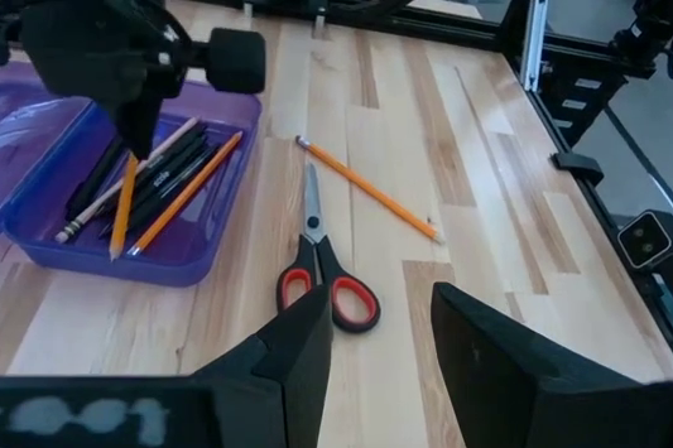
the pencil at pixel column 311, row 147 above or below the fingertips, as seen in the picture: Above.
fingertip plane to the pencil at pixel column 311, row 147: 33 centimeters.
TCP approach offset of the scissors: 23 centimeters.
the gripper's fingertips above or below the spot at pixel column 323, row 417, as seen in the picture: Above.
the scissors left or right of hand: Left.
